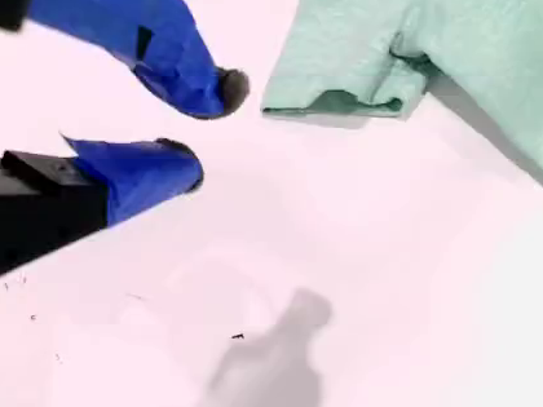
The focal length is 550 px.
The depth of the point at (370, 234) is 0.19m.
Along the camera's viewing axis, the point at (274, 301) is 0.20m out.
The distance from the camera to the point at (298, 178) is 0.21m.
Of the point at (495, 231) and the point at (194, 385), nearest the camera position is the point at (495, 231).
